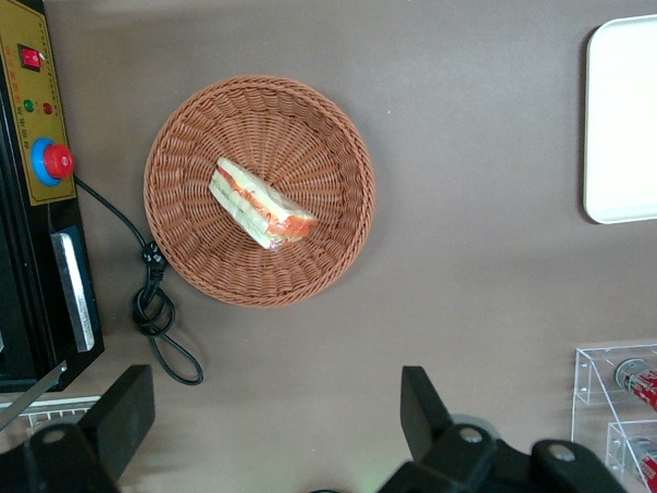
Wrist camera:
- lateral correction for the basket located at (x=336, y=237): Right.
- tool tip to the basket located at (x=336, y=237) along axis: 412 millimetres.
